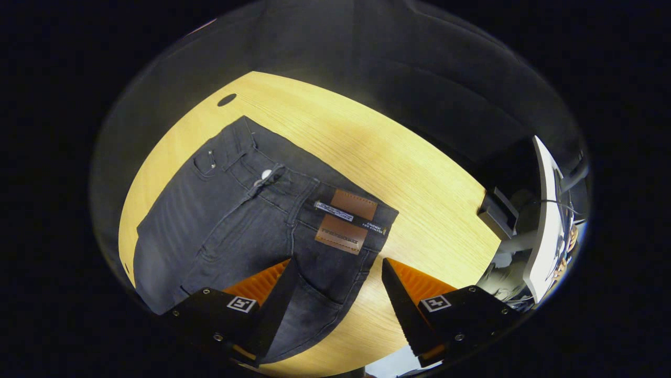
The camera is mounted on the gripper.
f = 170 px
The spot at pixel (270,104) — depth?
~27.1 cm

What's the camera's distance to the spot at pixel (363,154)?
~22.1 cm

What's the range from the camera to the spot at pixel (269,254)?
~15.7 cm

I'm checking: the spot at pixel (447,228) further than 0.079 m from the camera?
Yes

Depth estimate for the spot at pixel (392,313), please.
~13.9 cm

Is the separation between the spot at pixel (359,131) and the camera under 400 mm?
Yes

